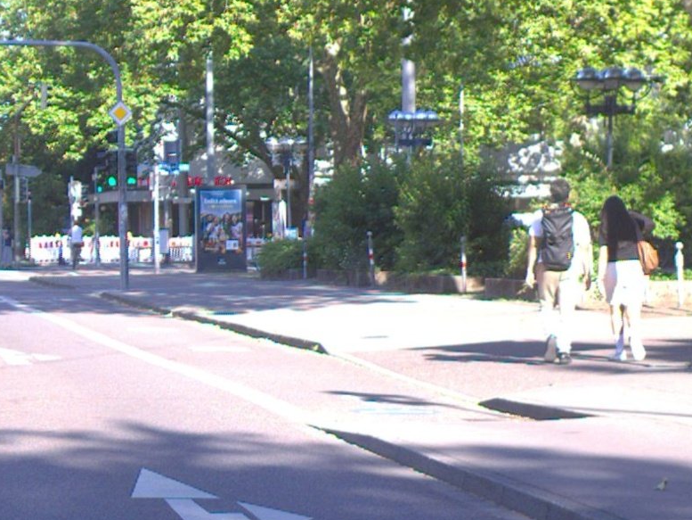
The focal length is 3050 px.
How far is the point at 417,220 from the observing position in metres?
63.4

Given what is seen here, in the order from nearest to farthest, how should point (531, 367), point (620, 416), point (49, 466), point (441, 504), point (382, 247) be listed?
point (441, 504)
point (49, 466)
point (620, 416)
point (531, 367)
point (382, 247)

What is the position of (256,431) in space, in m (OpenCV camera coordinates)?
(-0.61, 1.15, 20.58)

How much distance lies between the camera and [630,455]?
17212mm

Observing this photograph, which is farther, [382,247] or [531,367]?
[382,247]

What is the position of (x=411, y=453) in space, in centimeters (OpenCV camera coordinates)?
(41, 120, 1910)

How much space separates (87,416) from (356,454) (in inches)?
133

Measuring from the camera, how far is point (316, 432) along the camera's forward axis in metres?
20.5

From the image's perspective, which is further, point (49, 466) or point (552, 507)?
point (49, 466)

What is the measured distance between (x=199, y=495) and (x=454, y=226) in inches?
1632

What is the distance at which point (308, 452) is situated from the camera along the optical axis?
19.0 m

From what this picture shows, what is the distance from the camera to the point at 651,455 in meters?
17.2

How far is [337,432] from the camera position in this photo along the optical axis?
20.6m

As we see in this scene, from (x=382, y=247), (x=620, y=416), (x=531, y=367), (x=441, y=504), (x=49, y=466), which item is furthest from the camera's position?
(x=382, y=247)

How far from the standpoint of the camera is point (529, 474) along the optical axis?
16.6 meters

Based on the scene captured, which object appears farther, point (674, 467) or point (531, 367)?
point (531, 367)

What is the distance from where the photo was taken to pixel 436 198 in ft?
189

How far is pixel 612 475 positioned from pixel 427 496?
0.98 m

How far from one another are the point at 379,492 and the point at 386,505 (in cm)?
67

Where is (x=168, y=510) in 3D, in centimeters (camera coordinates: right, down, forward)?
(-88, 124, 1515)

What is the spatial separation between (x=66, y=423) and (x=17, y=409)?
5.53 feet

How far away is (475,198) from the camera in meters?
56.7

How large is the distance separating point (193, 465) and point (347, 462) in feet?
3.28
